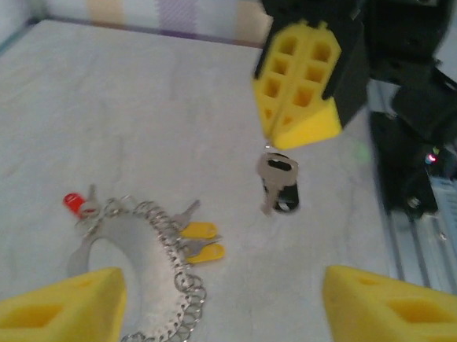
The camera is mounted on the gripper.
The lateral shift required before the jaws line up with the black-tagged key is 3.4 cm right.
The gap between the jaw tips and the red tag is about 37.2 cm.
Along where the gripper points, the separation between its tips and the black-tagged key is 9.4 cm.
